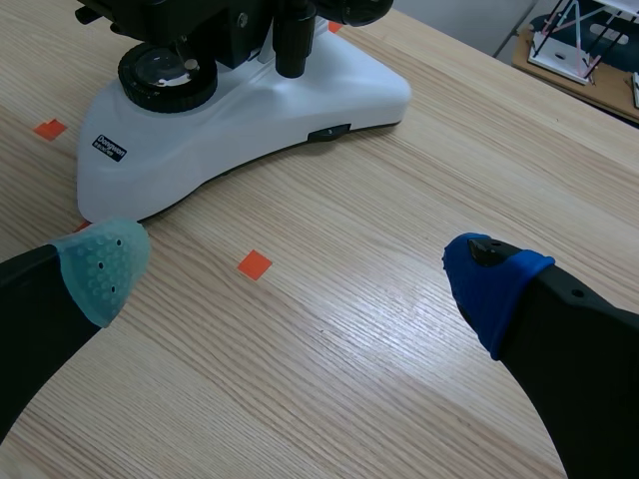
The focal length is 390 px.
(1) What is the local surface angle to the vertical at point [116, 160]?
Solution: 69 degrees
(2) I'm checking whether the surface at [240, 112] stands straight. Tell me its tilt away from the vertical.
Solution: 46 degrees
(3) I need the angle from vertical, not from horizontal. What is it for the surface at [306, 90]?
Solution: 68 degrees
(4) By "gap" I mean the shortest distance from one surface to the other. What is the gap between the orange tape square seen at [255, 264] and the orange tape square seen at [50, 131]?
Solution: 19.6 cm
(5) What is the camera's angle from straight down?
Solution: 29 degrees
